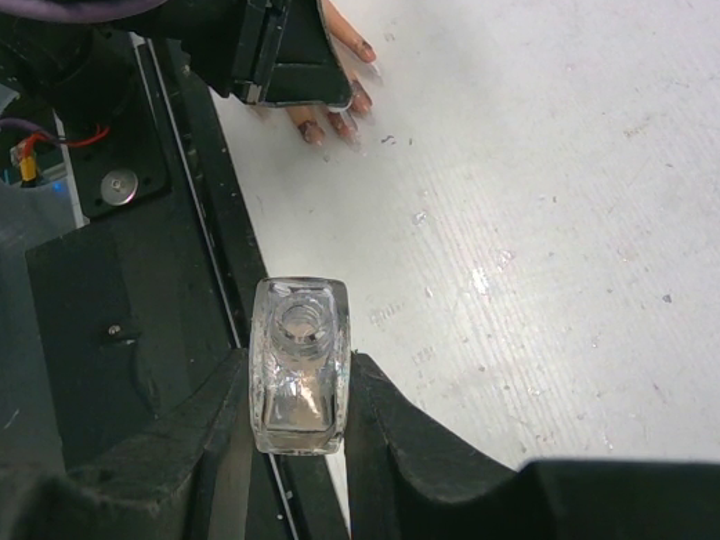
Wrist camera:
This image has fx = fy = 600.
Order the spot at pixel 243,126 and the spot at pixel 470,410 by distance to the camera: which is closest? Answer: spot at pixel 470,410
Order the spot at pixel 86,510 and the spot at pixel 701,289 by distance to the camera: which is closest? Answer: spot at pixel 86,510
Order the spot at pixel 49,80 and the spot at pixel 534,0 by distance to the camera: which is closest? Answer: spot at pixel 49,80
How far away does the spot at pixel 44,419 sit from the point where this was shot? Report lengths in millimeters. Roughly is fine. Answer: 391
